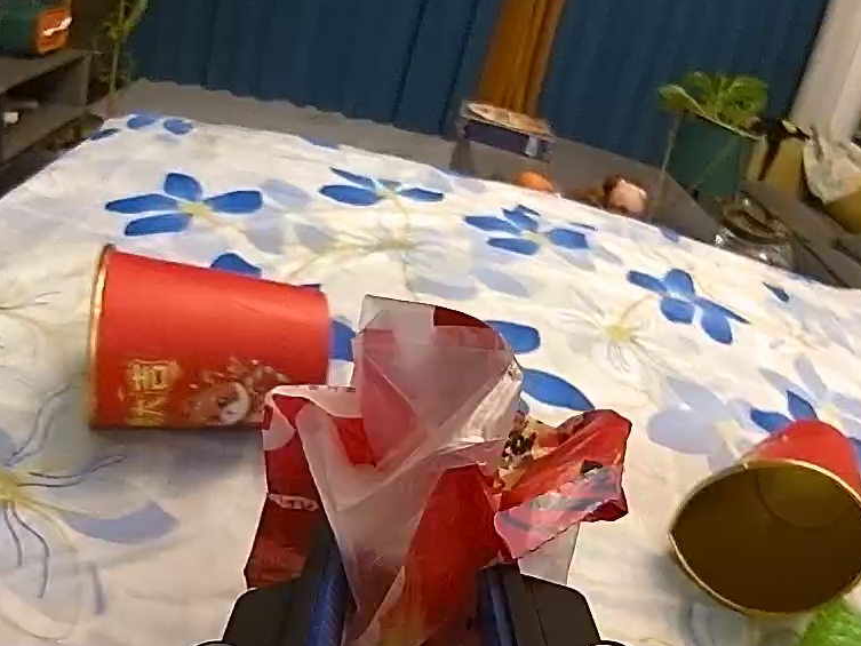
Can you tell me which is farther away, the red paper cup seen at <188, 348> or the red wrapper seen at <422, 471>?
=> red paper cup
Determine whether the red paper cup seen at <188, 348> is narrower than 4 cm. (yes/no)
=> No.
